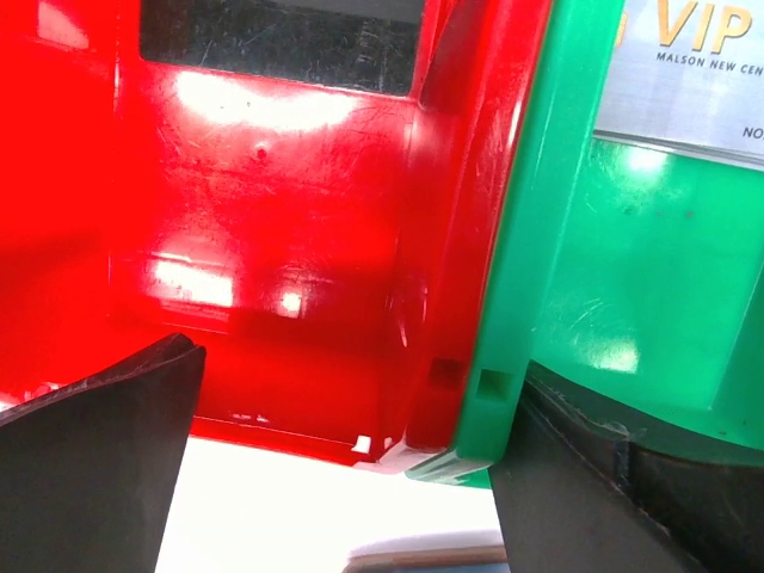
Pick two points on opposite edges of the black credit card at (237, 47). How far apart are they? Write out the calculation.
True span: about 8.4 cm
Opposite edges: (140, 47), (414, 47)
Span in the image = 414 - 140 = 274 px
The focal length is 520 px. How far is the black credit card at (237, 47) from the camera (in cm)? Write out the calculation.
Distance from the camera = focal length * true span / span in the image = 520 * 8.4 / 274 = 15.9 cm
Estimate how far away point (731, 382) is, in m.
0.178
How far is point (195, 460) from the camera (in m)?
0.198
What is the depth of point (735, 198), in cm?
16.6
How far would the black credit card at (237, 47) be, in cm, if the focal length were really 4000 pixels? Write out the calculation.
Distance from the camera = focal length * true span / span in the image = 4000 * 8.4 / 274 = 122.6 cm
